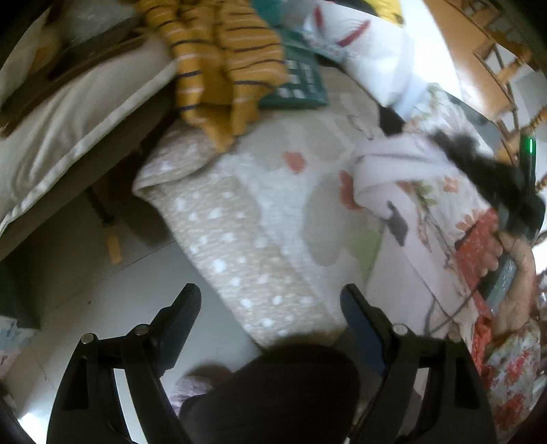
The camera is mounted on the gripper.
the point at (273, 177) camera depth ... 10in
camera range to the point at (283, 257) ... 10in
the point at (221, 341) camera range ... 18in
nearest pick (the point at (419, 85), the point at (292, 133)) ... The point at (292, 133)
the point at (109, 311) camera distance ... 14in
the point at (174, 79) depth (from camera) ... 6in
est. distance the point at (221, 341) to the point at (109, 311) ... 11in
